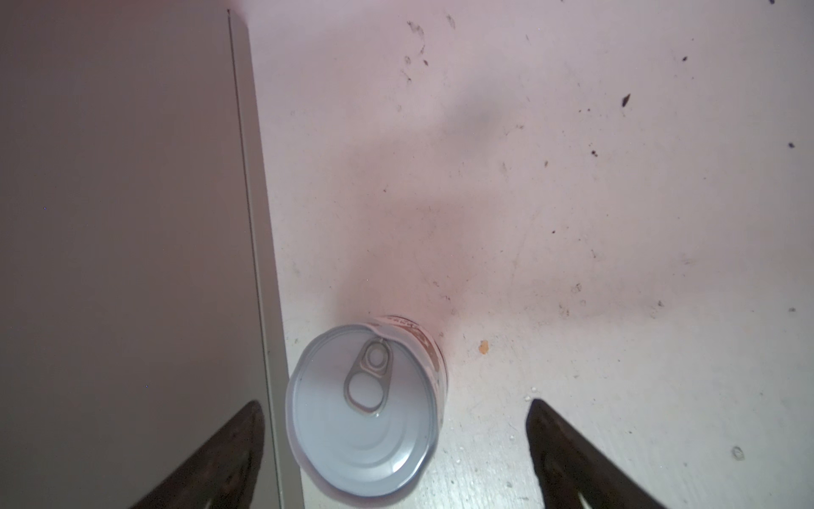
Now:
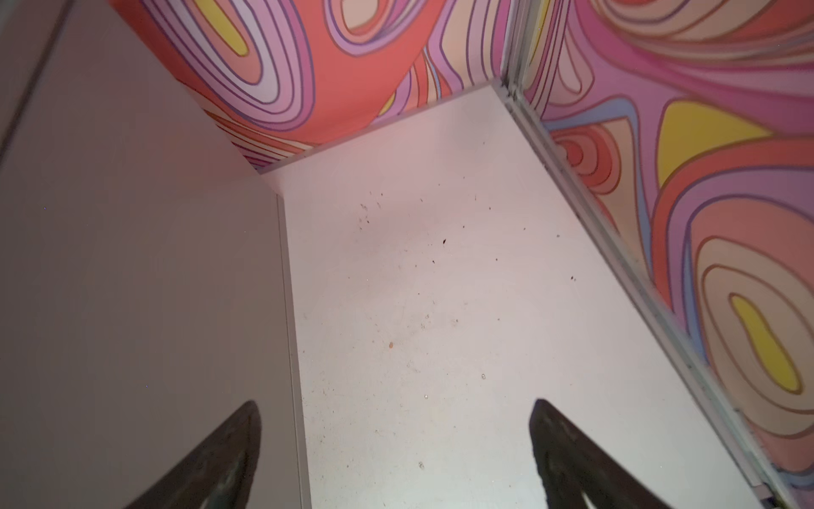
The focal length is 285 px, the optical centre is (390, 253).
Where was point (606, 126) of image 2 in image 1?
out of view
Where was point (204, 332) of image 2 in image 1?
out of view
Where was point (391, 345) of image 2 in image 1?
[484, 348]
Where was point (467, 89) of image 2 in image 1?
out of view
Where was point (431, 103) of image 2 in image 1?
out of view
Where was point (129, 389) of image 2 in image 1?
out of view
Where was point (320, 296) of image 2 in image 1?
[325, 229]
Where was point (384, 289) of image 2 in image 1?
[467, 219]
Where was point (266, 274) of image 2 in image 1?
[194, 179]
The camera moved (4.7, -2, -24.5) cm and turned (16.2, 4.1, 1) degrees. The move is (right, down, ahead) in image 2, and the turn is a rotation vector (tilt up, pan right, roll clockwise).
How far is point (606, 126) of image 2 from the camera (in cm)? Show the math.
Same point in image 1: out of view, so can't triangulate
Depth ≈ 40.4 cm
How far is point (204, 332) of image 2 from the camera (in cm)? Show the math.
Same point in image 1: out of view, so can't triangulate
Depth ≈ 27.1 cm
